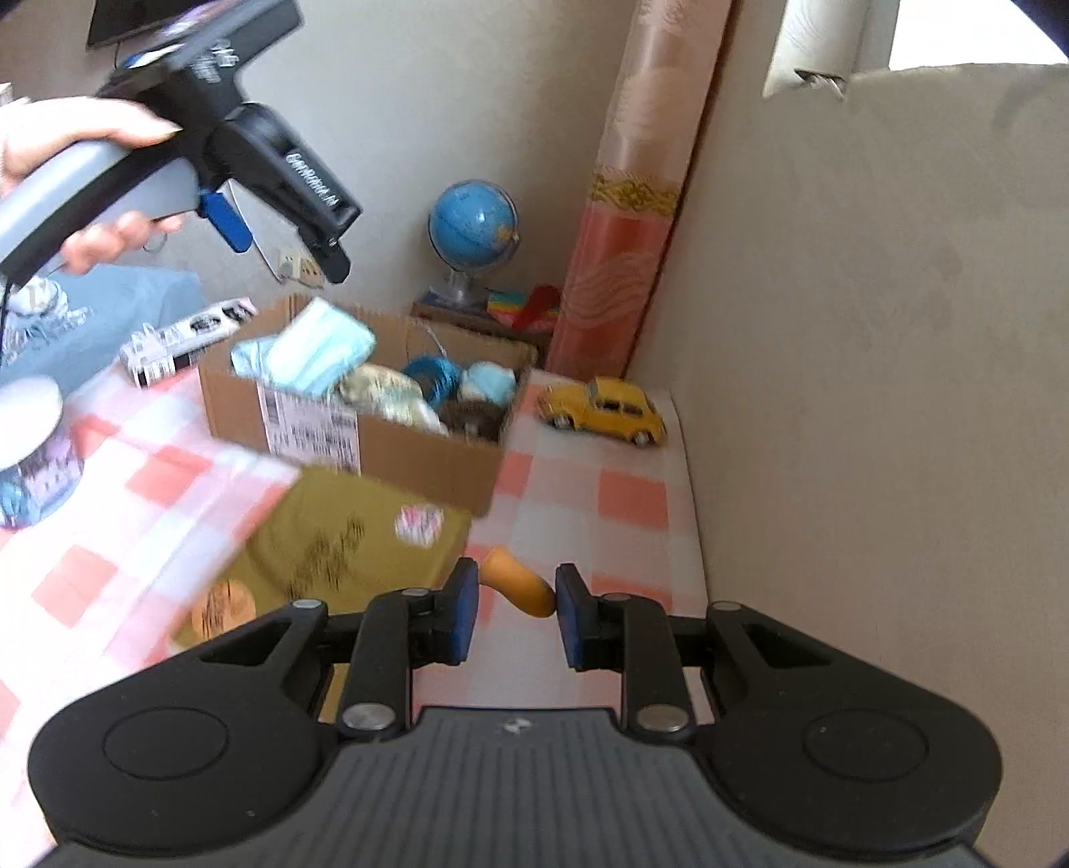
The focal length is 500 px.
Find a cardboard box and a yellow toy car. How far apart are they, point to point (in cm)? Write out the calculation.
Cardboard box: pixel (454, 471), depth ≈ 30.5 cm
Yellow toy car: pixel (606, 405), depth ≈ 43.3 cm
Difference in the image plane ≈ 12.9 cm
Depth difference = 43.3 - 30.5 = 12.8 cm
Distance = √(difference in the image plane² + depth difference²) = √(12.9² + 12.8²) = 18.2 cm
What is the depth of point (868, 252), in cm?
20.6
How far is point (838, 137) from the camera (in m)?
0.236
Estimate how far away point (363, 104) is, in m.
0.994
